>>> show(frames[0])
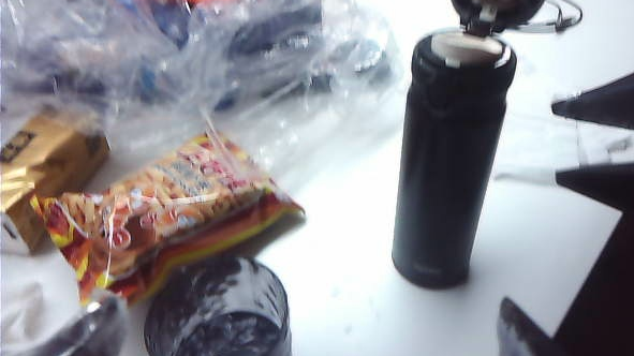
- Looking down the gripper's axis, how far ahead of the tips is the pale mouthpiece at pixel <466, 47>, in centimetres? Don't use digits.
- Twenty-one centimetres.
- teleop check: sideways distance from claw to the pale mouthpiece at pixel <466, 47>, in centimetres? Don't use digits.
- Right: seven centimetres.
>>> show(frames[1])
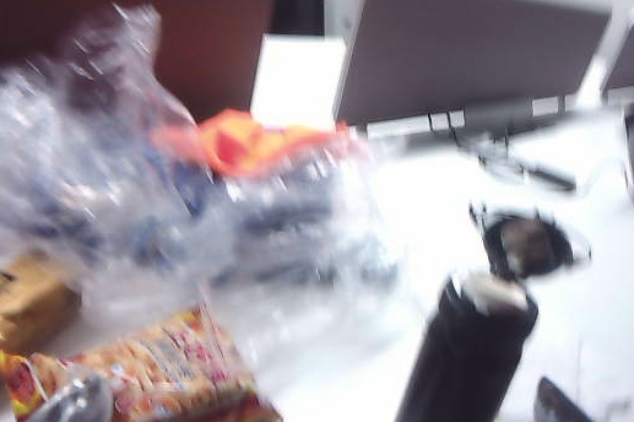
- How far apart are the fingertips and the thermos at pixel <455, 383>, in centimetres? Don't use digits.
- Twenty-seven centimetres.
